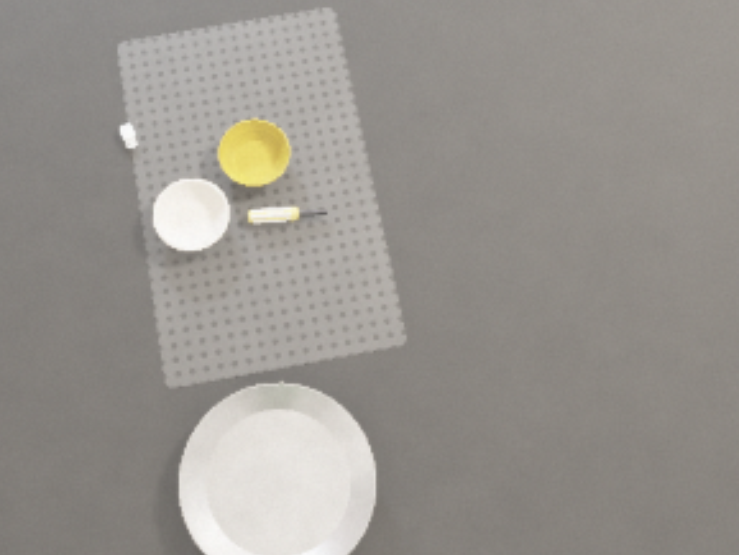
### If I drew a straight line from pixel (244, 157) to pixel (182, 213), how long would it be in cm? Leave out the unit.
10.0

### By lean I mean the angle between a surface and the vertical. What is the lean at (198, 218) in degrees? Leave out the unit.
88

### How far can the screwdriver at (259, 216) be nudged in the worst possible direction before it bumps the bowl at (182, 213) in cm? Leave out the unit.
2.3

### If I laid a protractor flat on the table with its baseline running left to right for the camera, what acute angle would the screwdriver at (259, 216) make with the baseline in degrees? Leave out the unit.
5

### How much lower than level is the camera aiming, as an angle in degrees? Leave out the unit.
74

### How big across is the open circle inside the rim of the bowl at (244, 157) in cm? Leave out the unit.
8.0

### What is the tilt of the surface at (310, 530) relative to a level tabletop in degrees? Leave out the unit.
1

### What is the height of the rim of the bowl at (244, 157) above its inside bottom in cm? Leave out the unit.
2.1

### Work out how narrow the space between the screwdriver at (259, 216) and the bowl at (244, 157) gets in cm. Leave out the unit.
2.7

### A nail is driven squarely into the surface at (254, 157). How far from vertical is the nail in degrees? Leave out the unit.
1

